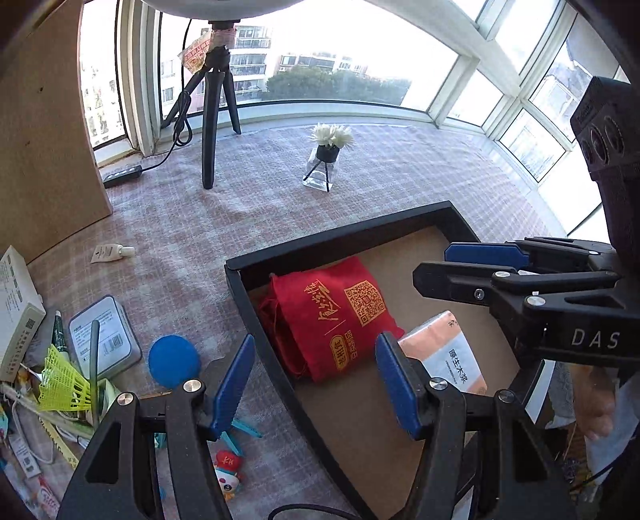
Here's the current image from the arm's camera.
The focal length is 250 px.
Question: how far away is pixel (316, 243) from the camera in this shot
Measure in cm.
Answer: 23 cm or so.

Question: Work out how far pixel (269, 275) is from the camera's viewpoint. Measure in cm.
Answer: It's roughly 23 cm from the lens.

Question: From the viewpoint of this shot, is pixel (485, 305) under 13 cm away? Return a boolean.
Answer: true

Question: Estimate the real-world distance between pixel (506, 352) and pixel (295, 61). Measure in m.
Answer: Roughly 0.65 m.

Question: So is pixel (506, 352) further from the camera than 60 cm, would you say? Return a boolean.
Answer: false

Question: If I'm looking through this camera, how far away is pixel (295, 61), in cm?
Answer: About 35 cm.

